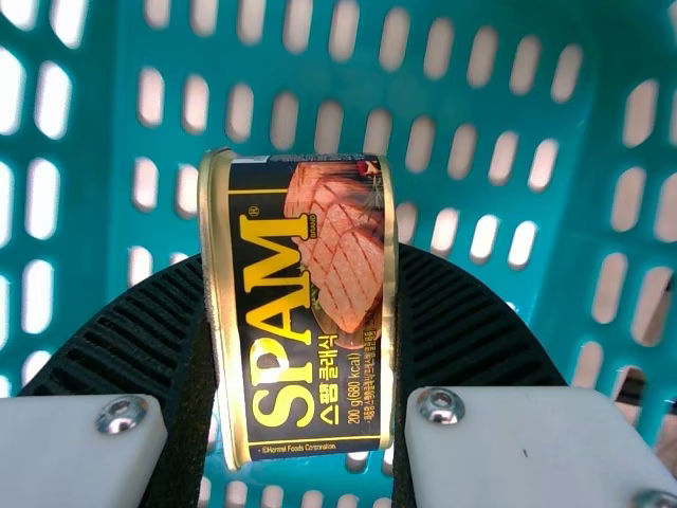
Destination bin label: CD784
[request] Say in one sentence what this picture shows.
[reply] The picture shows a SPAM can held between two black ribbed gripper fingers above a teal slotted basket.
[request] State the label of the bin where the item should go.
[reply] The item should go in the bin labelled CD784.
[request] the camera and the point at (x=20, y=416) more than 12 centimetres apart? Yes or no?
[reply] no
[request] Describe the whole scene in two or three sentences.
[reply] A gripper with black ribbed fingers and white mounts is holding a SPAM can with a black and gold label. Behind it is a teal plastic basket with rows of rounded slots, and a pale surface shows through the openings.
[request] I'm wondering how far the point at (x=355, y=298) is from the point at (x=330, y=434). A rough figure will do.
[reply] 4 centimetres
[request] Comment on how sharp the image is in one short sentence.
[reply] The writing on the front of the label is mostly readable, while the background looks softer.
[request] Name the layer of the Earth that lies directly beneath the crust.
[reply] The mantle
